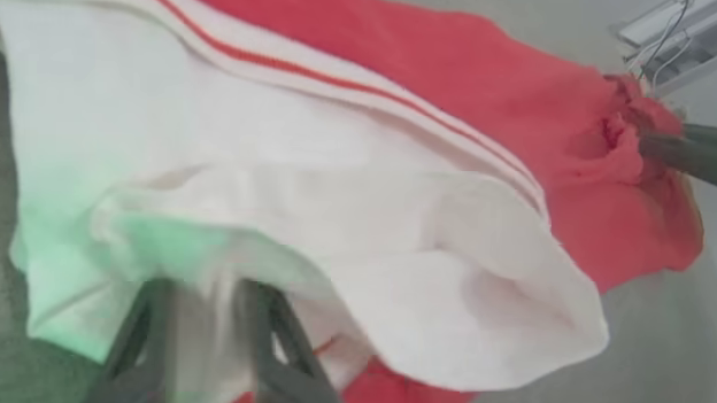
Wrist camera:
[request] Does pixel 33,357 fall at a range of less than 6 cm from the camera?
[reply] nope
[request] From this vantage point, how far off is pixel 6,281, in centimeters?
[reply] about 10.1 cm
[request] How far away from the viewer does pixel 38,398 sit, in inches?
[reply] about 3.9 in
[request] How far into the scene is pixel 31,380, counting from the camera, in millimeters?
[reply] about 99 mm
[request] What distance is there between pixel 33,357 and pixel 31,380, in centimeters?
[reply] about 0.5 cm
